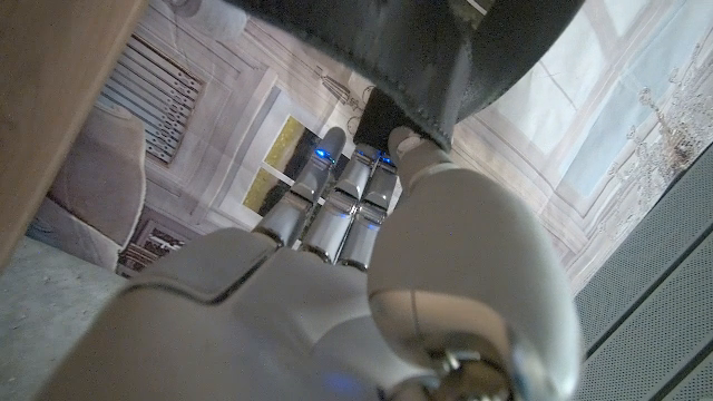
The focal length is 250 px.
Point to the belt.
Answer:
(423, 56)

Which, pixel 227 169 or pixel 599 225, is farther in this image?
pixel 599 225

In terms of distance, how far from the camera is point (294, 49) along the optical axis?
37.4 centimetres

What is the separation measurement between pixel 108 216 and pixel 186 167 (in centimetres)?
14.1

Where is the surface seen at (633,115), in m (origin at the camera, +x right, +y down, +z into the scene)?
(0.448, -0.143, 0.407)

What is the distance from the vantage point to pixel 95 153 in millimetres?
372

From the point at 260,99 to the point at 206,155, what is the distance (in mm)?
120

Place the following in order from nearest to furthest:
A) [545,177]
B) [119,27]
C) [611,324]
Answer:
[119,27] < [545,177] < [611,324]

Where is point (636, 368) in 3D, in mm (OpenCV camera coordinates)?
(978, 521, 879)

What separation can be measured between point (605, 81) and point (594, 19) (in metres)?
0.088

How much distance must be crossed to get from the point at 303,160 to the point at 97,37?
27.3 cm

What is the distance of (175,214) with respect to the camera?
0.414 m

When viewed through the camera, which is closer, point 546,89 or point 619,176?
point 546,89

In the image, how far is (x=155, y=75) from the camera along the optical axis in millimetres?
359

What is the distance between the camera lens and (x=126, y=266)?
0.417 m

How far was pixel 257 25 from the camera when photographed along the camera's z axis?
1.178 ft

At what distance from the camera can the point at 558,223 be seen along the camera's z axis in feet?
1.419

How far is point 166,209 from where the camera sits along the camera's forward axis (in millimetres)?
410
